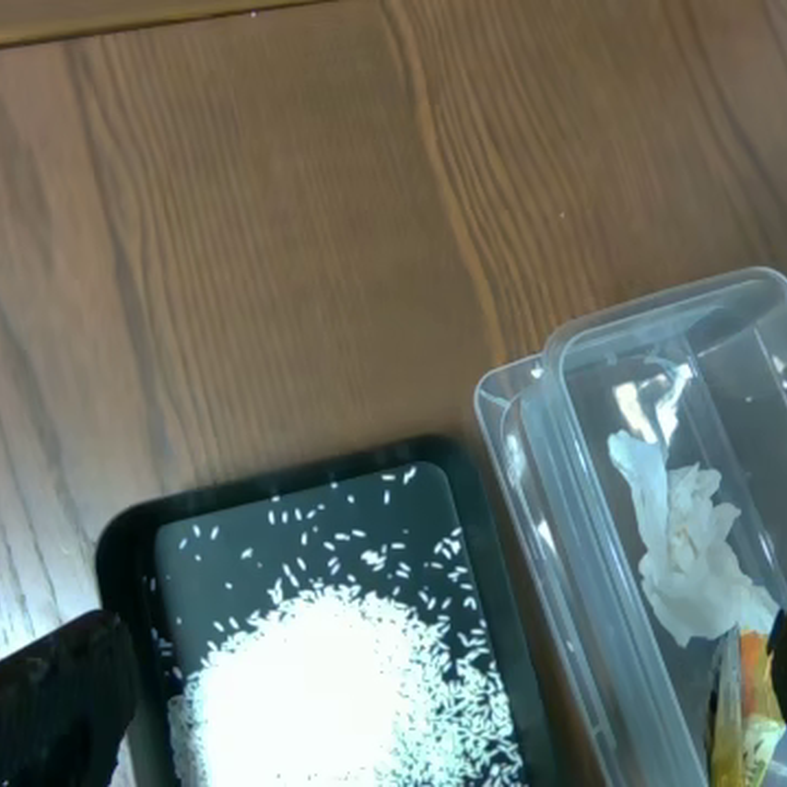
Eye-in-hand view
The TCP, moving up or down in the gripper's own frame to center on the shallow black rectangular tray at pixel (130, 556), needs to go 15.8 cm down.
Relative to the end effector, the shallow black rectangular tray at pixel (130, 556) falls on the left.
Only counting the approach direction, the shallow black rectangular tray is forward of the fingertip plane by 21.4 cm.
